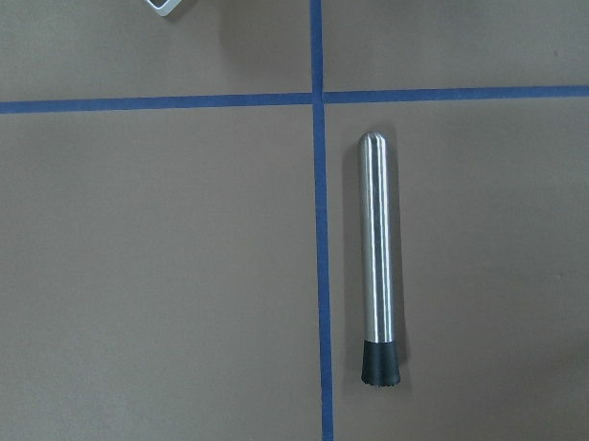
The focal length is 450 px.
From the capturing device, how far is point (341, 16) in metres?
0.379

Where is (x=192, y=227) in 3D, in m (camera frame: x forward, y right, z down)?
(0.381, -0.087, 0.006)

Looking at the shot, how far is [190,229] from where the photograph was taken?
1.250 ft

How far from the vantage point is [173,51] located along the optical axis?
1.238 feet

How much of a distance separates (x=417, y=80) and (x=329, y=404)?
0.289 m

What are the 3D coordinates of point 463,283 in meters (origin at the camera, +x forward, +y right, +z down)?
(0.386, 0.146, 0.055)

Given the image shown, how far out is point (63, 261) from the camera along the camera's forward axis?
380 millimetres

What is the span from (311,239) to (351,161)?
76 mm

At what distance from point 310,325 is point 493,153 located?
0.709ft

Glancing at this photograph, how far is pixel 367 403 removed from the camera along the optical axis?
0.387 metres

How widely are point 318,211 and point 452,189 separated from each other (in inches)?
4.60

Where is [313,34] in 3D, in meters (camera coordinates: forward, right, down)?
(0.379, 0.016, -0.157)

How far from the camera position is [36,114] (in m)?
0.377

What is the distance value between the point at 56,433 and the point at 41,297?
12.0 cm

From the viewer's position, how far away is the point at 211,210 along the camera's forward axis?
0.381 meters

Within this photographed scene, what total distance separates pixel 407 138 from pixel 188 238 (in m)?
0.206

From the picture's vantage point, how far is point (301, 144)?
381 millimetres

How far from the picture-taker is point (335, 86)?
380 mm
